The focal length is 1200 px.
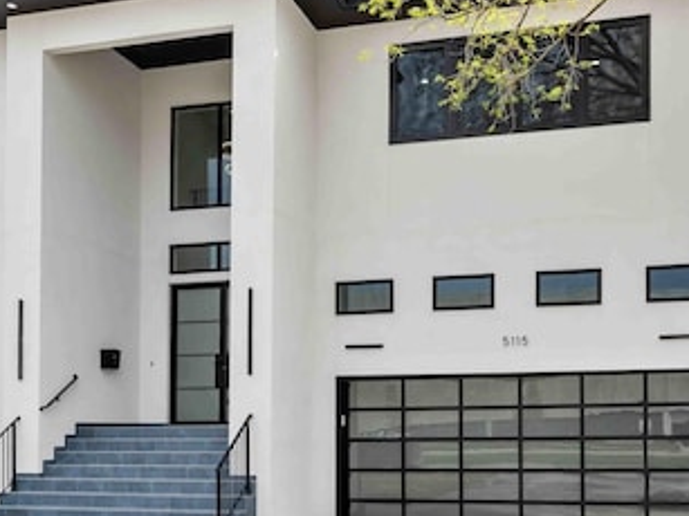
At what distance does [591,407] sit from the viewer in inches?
513

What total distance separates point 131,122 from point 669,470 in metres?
7.47

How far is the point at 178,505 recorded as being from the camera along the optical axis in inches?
470

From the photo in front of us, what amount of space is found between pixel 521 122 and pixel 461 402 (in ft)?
10.3

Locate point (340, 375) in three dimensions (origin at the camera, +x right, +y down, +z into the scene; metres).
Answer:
(-0.06, 1.32, 13.61)

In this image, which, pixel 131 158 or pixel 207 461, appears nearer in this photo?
pixel 207 461

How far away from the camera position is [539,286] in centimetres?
1313

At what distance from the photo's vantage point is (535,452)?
1316 cm

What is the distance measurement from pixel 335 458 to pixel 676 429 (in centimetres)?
359

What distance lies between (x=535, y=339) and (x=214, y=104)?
4.95m

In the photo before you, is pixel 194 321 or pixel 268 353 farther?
pixel 194 321

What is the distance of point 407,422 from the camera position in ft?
44.5

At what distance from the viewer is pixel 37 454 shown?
12828 millimetres

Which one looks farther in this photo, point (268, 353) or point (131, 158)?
point (131, 158)

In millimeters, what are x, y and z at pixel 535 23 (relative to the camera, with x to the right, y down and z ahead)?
(2074, -2570, 13356)

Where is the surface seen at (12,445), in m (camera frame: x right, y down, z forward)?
(-3.61, 2.05, 12.90)

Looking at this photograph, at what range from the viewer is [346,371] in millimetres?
13599

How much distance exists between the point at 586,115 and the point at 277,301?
391cm

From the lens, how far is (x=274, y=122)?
1255 cm

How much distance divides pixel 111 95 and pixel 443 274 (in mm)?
4658

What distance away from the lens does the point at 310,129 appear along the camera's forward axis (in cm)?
1380
